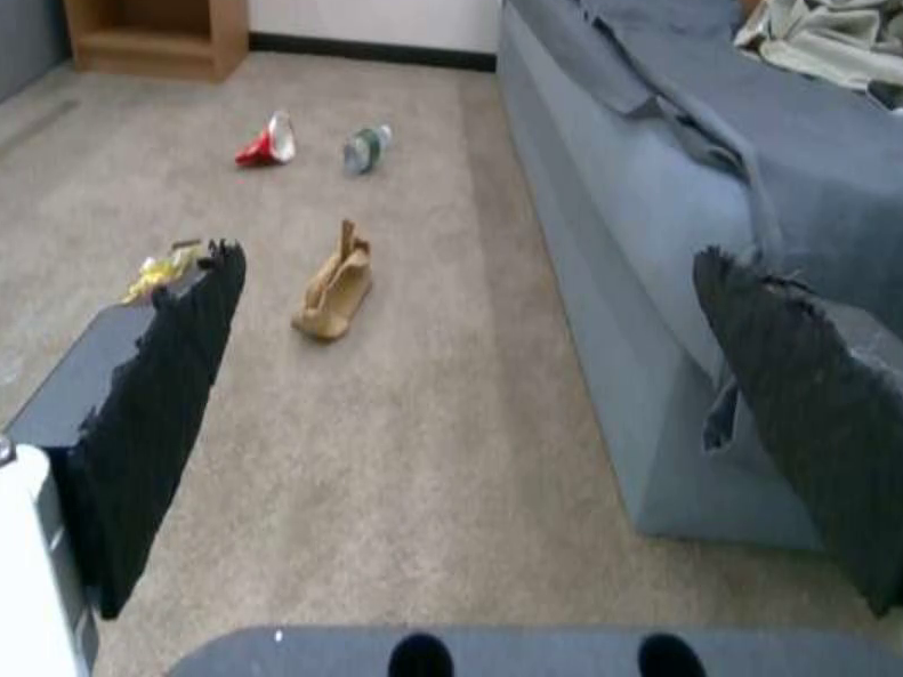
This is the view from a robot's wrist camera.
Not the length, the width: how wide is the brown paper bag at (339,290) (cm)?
About 7.5 centimetres.

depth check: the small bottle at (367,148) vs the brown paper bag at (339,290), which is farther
I'd go with the small bottle.

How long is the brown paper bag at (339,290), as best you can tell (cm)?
close to 15.0 centimetres

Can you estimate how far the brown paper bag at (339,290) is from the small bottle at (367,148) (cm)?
That's roughly 41.8 centimetres.

